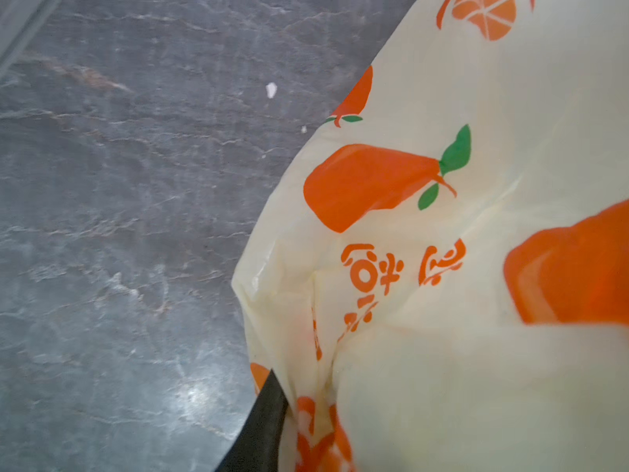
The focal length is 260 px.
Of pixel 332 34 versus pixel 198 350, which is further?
pixel 332 34

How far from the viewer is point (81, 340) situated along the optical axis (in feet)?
0.508

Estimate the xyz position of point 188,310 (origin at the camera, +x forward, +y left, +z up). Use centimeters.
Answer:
(16.2, 7.7, -4.2)

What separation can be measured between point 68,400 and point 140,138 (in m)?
0.149

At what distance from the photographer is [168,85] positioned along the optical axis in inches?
6.77

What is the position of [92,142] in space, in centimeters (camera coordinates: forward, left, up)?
(16.5, 14.1, 5.5)

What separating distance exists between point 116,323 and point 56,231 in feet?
0.212

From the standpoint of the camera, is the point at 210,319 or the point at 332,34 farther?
the point at 332,34

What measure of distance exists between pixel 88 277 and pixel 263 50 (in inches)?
6.95

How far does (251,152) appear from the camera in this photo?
0.567ft

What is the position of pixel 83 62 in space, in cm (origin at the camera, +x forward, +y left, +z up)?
(16.8, 15.3, 10.7)

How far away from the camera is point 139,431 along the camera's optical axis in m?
0.154

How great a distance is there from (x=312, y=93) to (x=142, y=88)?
0.112m

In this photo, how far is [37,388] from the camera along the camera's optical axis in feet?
0.495

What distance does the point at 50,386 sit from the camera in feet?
0.497

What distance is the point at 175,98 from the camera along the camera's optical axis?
0.172m

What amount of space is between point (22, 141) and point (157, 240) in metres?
0.102

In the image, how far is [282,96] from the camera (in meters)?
0.178

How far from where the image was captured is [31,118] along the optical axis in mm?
163

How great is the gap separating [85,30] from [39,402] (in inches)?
8.54

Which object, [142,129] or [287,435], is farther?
[142,129]
